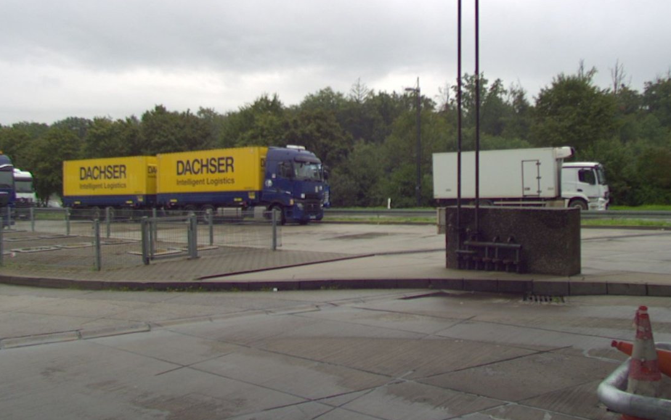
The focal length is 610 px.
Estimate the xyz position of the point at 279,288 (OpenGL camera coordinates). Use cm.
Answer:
(-87, -117, -953)

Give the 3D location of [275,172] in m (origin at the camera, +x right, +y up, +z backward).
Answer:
(-3.07, 1.84, -31.04)

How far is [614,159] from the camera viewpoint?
40724 mm

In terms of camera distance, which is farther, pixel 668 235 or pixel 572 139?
pixel 572 139

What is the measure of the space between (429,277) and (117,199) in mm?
31378

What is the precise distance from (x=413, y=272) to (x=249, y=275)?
2788 mm

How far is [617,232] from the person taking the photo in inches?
896

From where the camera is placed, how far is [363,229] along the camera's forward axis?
28.2 metres

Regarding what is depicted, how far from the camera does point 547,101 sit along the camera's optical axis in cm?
4482

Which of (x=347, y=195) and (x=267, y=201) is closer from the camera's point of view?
(x=267, y=201)

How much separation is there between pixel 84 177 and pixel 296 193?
54.5 feet

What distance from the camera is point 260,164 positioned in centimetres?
3159

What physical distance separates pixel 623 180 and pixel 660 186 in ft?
7.75

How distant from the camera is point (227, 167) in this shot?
3271cm

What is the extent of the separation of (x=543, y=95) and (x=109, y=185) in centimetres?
3077

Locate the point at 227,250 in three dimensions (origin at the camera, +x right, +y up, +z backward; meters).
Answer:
(-2.59, -0.92, -14.65)

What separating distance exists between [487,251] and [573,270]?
1.41 m

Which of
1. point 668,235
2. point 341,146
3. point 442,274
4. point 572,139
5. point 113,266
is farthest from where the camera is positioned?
point 341,146

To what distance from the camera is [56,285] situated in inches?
407

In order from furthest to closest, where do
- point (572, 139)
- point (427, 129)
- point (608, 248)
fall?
1. point (427, 129)
2. point (572, 139)
3. point (608, 248)

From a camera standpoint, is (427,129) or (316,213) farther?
(427,129)

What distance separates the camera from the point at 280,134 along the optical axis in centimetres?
5345

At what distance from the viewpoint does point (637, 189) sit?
4227 centimetres
